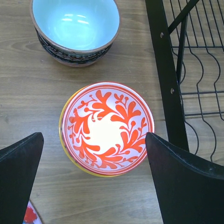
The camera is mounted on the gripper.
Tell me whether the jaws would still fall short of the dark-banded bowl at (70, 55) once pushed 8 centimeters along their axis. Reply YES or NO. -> YES.
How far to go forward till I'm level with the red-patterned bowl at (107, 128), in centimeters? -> The red-patterned bowl at (107, 128) lies ahead of the gripper tips, along the gripper axis, by 7.4 centimeters.
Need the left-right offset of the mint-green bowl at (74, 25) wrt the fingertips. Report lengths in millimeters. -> In the left-right direction, the mint-green bowl at (74, 25) is displaced from the claw by 33 millimeters left.
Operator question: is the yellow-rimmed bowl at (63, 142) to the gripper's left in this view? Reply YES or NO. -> YES.
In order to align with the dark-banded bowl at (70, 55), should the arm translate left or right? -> Relative to the end effector, the dark-banded bowl at (70, 55) falls on the left.
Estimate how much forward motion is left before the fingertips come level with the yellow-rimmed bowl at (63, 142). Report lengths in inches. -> Depth-wise, along the approach, the yellow-rimmed bowl at (63, 142) lies in front of the fingers by 1.4 inches.
